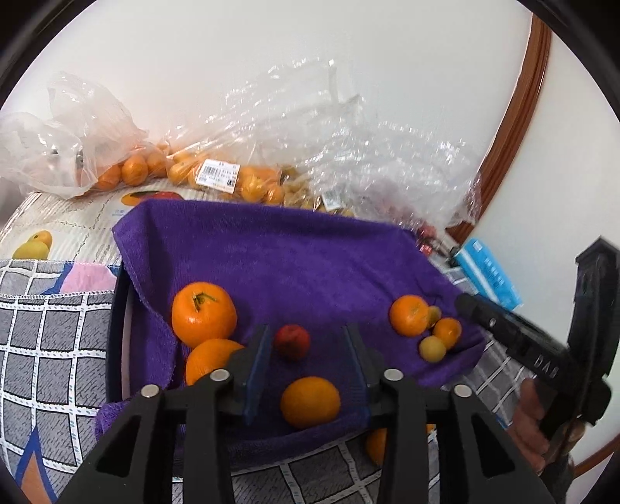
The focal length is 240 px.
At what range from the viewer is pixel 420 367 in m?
0.191

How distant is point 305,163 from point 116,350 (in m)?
0.316

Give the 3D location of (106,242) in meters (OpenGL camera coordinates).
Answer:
(-0.190, 0.026, -0.166)

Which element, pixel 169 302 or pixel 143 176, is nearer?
pixel 169 302

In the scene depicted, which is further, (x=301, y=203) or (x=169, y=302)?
(x=301, y=203)

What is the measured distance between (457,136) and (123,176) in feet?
2.172

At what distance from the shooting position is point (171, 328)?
0.433 ft

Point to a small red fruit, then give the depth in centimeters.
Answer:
(291, 342), 15.5 centimeters

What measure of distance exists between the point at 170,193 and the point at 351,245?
24.0cm

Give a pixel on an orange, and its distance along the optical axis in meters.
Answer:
[310, 401], 0.114 meters

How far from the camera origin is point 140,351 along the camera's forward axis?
0.114 m

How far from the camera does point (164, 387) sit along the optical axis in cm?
10.2

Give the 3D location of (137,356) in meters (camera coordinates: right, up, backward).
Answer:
(-0.102, -0.053, -0.111)

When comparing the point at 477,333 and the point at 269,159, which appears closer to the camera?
the point at 477,333

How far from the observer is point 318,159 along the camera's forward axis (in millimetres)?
315

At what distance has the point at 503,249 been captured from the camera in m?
0.481

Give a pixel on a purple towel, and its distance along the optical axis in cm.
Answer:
(294, 264), 23.6 cm

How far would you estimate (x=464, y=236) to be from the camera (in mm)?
597

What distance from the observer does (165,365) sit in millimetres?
113

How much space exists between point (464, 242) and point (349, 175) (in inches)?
20.33
